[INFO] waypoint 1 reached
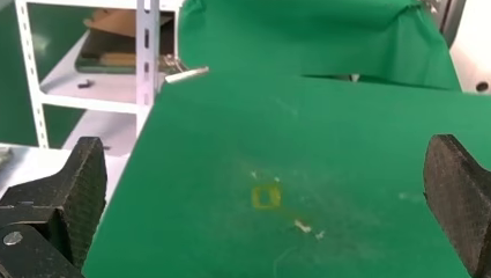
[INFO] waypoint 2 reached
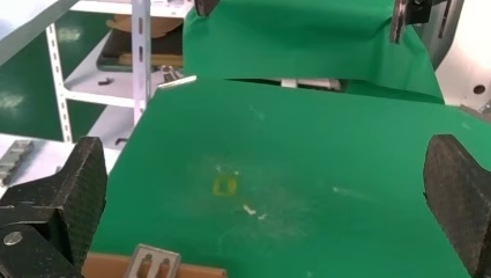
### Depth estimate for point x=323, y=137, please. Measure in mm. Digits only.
817

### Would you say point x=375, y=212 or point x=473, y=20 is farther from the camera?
point x=473, y=20

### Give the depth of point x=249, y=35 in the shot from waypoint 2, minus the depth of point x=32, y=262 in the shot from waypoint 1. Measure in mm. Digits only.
1307

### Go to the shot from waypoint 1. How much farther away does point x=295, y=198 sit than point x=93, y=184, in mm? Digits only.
418

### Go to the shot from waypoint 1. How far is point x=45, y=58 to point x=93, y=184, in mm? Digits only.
2373

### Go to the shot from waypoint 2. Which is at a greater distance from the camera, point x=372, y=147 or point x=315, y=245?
point x=372, y=147

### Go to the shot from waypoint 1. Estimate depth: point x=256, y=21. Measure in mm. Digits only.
1261

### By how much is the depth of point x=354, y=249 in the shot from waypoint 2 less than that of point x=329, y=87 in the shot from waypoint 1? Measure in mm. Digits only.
158

